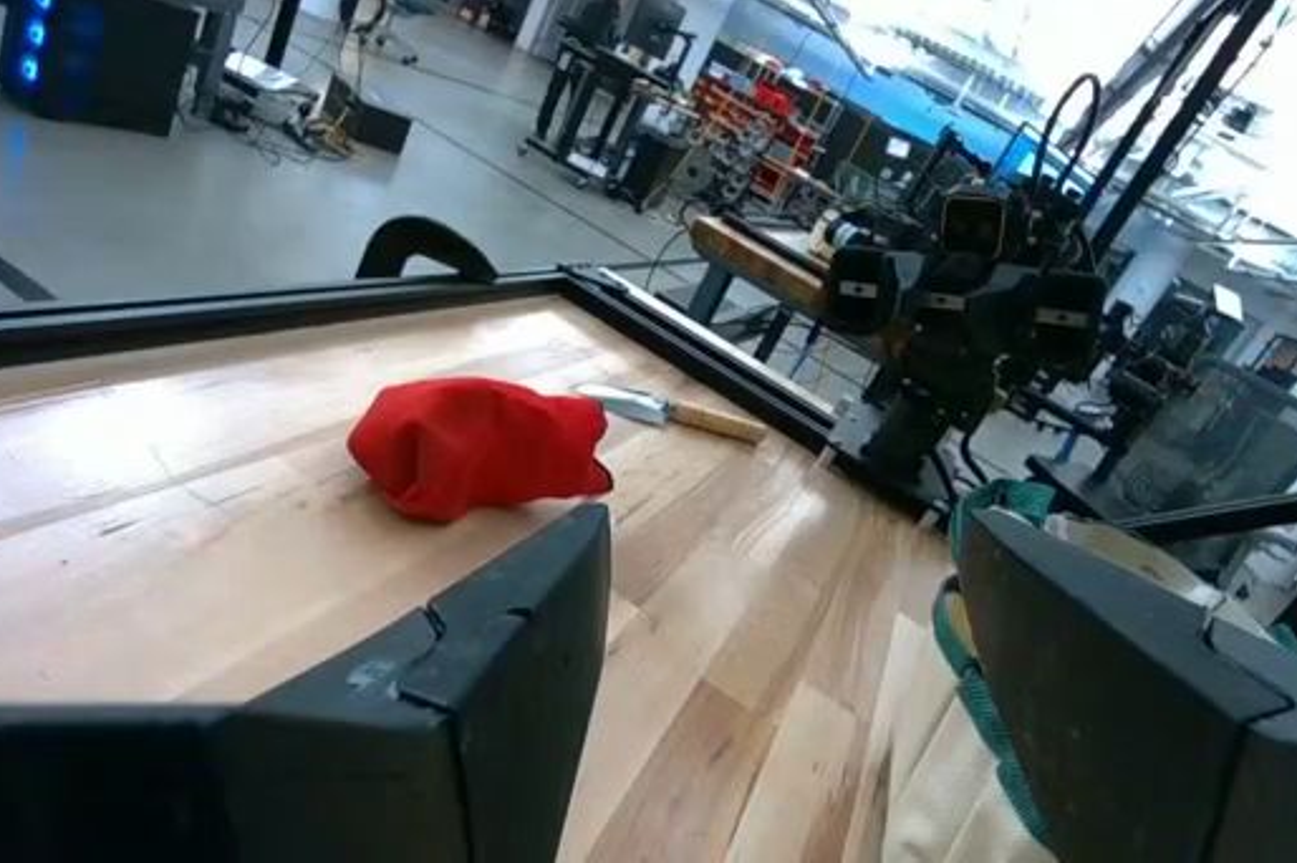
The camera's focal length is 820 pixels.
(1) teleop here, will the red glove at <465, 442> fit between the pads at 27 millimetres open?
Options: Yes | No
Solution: No
